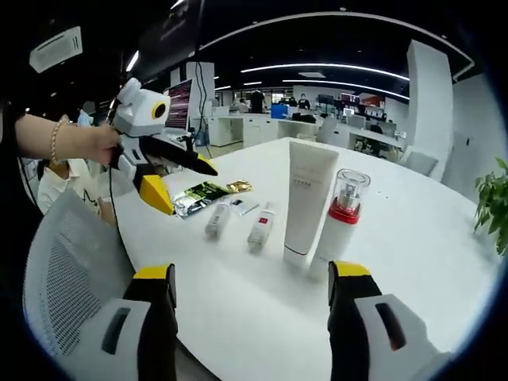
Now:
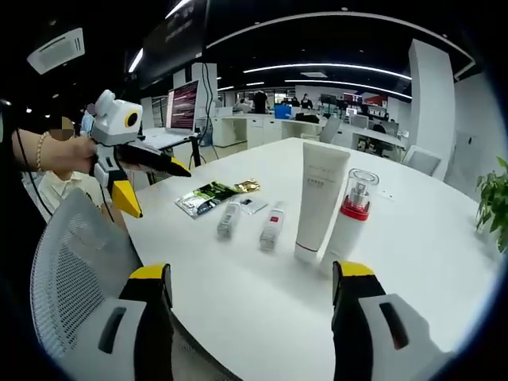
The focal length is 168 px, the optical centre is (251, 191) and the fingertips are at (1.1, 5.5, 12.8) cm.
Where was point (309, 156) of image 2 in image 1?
[295, 156]
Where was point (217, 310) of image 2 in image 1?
[203, 313]
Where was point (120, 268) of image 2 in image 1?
[109, 269]
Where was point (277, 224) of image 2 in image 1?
[266, 225]
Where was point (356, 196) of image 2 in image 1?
[346, 198]
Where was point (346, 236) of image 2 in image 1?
[335, 240]
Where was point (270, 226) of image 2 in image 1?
[258, 228]
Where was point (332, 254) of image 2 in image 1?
[321, 258]
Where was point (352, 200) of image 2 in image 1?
[341, 202]
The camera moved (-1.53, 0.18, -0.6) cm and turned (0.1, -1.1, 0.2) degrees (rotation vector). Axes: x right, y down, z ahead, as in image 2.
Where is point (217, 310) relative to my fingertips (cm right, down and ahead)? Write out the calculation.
In image 1: (203, 313)
Lens distortion: too large to triangulate
Estimated depth ≈ 18.7 cm
Right of the camera ≈ -4.8 cm
Down from the camera ≈ 16.6 cm
Offset = (right, down, depth) - fingertips = (-4.8, 16.6, 18.7) - (1.1, 5.5, 12.8) = (-5.9, 11.1, 5.9) cm
Between the fingers? no
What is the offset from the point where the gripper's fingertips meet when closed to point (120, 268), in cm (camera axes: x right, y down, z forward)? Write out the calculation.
In image 1: (109, 269)
Lens distortion: too large to triangulate
Estimated depth ≈ 19.5 cm
Right of the camera ≈ -22.0 cm
Down from the camera ≈ 13.0 cm
Offset = (right, down, depth) - fingertips = (-22.0, 13.0, 19.5) - (1.1, 5.5, 12.8) = (-23.1, 7.5, 6.7) cm
Between the fingers? no
